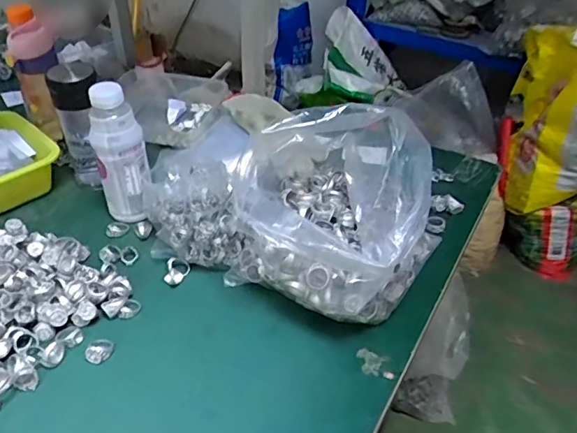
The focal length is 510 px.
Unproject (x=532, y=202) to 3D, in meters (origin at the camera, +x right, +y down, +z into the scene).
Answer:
(0.757, -0.042, 1.582)

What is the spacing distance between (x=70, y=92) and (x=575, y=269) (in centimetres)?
162.0

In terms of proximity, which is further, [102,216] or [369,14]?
[369,14]

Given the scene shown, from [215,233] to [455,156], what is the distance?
460 mm

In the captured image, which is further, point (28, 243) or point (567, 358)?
point (567, 358)

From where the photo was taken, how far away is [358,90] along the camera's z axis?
1811 mm

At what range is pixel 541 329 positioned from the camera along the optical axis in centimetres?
153.3

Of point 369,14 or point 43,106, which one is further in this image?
point 369,14

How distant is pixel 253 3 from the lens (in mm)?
851

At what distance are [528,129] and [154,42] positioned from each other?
1952 mm

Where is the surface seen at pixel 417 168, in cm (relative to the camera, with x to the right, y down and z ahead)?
(14.0, -5.2, 55.5)

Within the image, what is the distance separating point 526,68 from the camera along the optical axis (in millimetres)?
1461

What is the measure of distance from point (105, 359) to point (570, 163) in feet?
4.751

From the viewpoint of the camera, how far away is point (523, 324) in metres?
1.536

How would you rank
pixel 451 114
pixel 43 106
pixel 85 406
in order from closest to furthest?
pixel 85 406, pixel 43 106, pixel 451 114

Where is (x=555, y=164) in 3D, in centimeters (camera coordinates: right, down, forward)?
(79.9, -15.6, 152.3)

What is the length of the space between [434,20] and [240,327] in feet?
5.392

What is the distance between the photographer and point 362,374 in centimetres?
55.6

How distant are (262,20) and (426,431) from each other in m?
1.062

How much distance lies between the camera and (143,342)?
23.22 inches

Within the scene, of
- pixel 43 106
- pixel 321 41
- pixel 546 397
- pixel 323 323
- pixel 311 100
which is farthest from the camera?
pixel 321 41

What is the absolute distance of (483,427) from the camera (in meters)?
1.281

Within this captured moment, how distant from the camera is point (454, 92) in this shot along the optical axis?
67.19 inches
